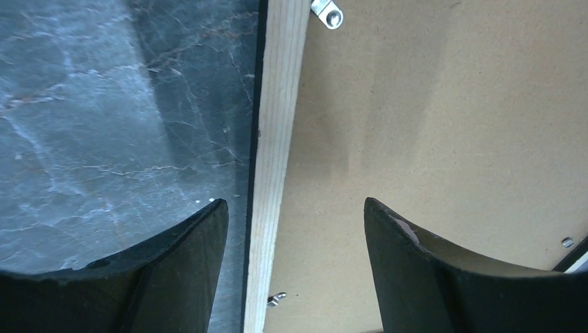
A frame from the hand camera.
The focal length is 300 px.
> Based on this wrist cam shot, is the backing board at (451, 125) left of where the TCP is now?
Nope
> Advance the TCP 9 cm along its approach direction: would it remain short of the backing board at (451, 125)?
Nope
